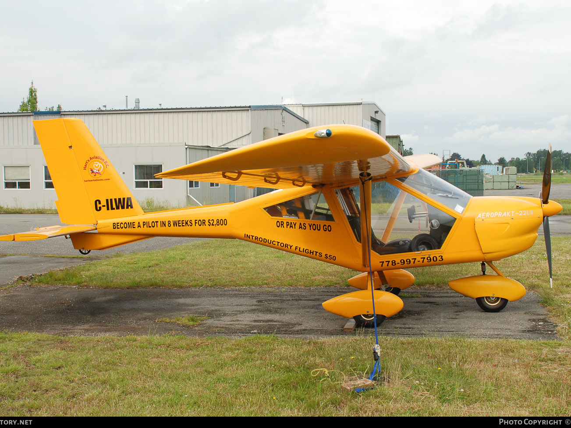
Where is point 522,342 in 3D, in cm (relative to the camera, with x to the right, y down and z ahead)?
(264, 144, 484)

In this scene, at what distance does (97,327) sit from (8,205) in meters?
25.8

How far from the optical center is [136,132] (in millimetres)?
31695

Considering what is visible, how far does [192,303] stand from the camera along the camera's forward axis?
744 centimetres

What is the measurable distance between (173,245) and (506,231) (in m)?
10.6

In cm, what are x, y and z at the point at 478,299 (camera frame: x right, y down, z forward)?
(279, 124, 629)

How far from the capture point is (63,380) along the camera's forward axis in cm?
427

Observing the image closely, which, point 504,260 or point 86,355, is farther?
point 504,260

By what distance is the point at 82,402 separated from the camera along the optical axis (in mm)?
3786

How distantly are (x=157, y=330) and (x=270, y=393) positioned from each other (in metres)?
2.68

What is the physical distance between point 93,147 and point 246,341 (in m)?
4.49

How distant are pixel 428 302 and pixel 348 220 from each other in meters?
1.97

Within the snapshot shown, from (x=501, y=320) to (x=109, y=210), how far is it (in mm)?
6326

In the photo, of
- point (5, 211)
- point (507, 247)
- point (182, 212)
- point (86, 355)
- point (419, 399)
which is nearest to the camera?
point (419, 399)

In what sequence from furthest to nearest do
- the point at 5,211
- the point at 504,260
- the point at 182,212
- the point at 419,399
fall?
the point at 5,211 → the point at 504,260 → the point at 182,212 → the point at 419,399

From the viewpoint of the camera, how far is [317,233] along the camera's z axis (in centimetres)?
663

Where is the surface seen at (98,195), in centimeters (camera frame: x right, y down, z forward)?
(-315, -31, 758)

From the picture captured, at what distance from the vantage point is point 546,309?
243 inches

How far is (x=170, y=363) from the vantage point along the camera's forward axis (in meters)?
4.65

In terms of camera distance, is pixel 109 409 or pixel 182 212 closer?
pixel 109 409

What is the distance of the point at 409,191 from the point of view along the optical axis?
20.6 ft

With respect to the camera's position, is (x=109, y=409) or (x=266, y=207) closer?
(x=109, y=409)

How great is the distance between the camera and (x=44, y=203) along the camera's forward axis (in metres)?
26.9
